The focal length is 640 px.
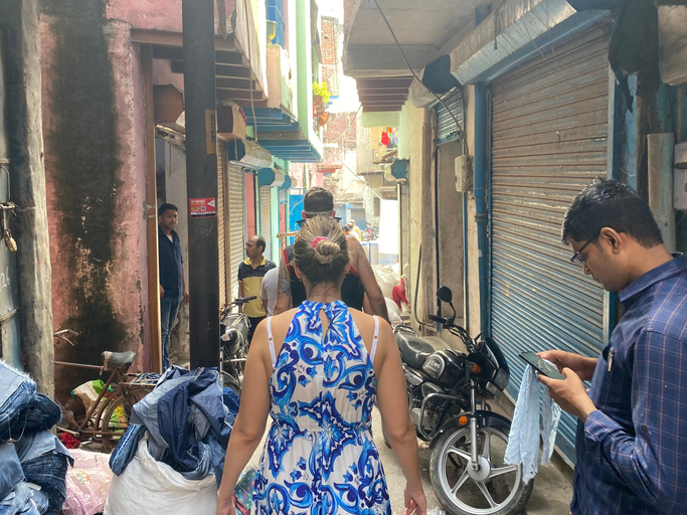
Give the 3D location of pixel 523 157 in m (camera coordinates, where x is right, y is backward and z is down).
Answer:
(1.50, -5.35, -0.84)

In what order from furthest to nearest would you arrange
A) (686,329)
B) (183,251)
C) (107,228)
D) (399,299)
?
(399,299), (183,251), (107,228), (686,329)

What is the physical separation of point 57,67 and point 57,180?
3.26ft

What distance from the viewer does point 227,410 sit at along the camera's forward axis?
3.22 metres

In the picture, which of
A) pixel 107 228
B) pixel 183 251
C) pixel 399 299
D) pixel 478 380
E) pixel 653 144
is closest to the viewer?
pixel 653 144

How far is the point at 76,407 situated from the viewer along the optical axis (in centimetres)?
566

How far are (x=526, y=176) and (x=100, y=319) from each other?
398 cm

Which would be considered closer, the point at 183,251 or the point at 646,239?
the point at 646,239

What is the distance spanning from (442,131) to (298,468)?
6.90 m

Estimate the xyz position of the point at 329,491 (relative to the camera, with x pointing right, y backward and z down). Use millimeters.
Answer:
(-47, -2125, 778)

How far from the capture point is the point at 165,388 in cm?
306

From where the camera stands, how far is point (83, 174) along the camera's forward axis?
5680mm

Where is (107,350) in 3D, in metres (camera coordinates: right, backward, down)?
(-2.20, -5.91, 0.86)

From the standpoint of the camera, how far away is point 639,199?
1870 mm

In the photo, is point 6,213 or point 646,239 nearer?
point 646,239

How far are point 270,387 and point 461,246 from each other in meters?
6.83

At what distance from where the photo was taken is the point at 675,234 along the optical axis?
296 cm

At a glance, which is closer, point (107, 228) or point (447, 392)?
point (447, 392)

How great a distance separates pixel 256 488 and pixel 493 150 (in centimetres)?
472

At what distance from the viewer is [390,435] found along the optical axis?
89.5 inches

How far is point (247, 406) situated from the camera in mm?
2229

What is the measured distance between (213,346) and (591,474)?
236 cm

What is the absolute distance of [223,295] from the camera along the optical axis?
10987mm
